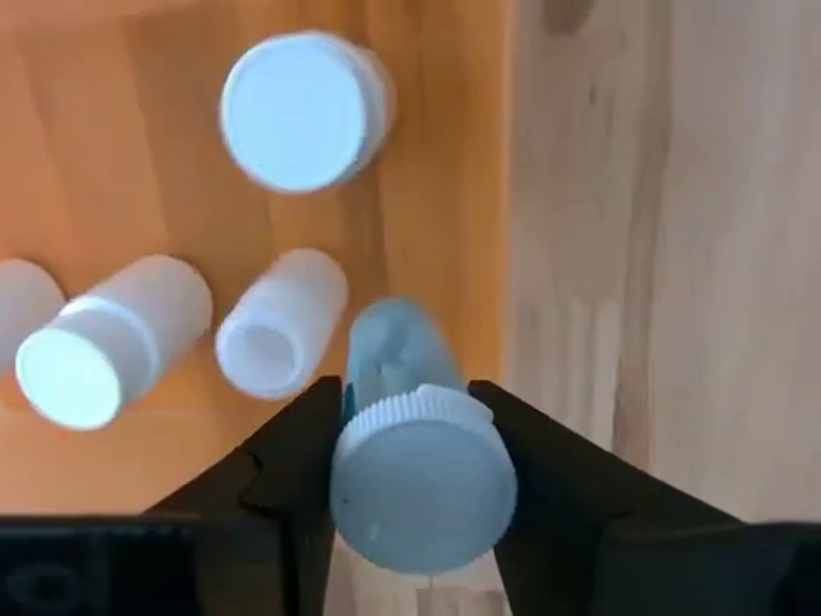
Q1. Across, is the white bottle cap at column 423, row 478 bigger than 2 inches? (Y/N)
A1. N

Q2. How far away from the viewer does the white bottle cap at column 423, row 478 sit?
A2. 3.0 inches

